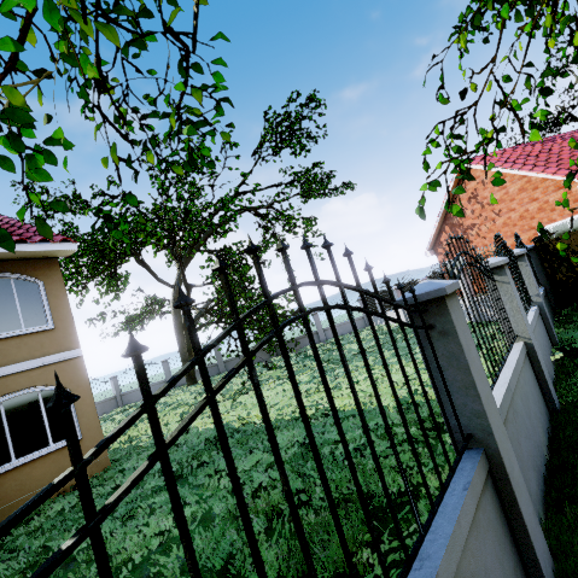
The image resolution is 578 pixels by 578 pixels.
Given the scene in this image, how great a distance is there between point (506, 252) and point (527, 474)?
5.43 meters

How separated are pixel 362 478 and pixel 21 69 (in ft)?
18.3

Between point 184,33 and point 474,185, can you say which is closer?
point 184,33

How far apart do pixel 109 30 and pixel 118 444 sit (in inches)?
548

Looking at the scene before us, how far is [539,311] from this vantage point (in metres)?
9.05

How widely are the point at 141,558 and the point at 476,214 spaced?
18.3m

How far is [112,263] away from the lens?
24467mm

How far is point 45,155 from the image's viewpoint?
2.22m

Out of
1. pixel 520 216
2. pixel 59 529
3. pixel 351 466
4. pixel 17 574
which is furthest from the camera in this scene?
pixel 520 216

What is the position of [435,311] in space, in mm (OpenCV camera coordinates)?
(1205, 185, 3204)

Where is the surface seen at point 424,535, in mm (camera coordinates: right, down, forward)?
(725, 1320, 2118)

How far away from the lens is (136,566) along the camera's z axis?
514cm

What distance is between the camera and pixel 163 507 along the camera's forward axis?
6455mm

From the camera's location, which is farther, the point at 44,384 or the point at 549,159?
the point at 549,159

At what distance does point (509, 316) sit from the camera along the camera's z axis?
20.2 feet

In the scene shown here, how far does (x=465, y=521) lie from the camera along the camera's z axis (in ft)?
7.96

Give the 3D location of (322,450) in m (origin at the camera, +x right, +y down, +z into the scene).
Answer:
(0.57, 2.76, 6.70)

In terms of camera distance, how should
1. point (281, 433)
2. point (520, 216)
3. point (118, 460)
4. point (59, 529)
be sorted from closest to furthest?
point (59, 529) < point (281, 433) < point (118, 460) < point (520, 216)

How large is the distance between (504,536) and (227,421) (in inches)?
389

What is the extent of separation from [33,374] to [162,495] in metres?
5.31

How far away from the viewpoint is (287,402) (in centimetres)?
1157

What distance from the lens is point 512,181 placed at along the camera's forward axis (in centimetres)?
1556

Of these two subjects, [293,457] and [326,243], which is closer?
[326,243]
